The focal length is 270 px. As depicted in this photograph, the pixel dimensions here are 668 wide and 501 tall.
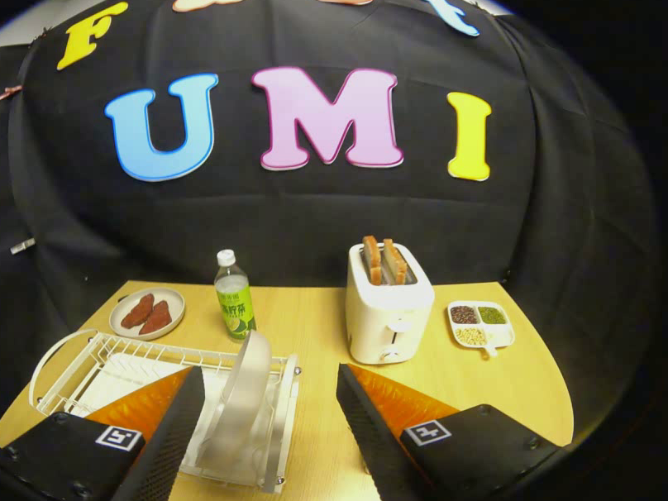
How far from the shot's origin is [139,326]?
18.09 inches

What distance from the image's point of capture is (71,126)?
16.00 inches

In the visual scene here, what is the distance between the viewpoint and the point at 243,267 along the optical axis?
698mm

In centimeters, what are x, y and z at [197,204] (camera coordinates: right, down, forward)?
(-33.4, -13.7, 60.4)

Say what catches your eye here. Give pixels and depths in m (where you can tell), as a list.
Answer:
- round white plate [242,398]
- wooden bench [315,467]
- white wire dish rack [83,364]
- green-labelled plastic bottle [235,295]: 0.428 m

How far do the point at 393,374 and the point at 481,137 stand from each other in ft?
2.438

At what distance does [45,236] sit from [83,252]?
18.2cm

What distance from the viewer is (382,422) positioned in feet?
0.278

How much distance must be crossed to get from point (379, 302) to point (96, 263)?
0.858 metres

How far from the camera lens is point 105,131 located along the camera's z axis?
1.487ft

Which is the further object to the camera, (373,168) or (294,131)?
(373,168)

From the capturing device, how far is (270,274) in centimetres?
72.3

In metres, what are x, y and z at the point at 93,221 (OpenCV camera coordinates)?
(-0.694, -0.115, 0.559)

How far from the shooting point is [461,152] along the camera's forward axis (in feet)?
2.160

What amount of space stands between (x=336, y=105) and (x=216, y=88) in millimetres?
286

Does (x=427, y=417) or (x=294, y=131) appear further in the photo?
(x=294, y=131)

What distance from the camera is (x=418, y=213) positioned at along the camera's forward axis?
0.713 m

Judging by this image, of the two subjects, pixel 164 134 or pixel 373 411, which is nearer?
pixel 373 411
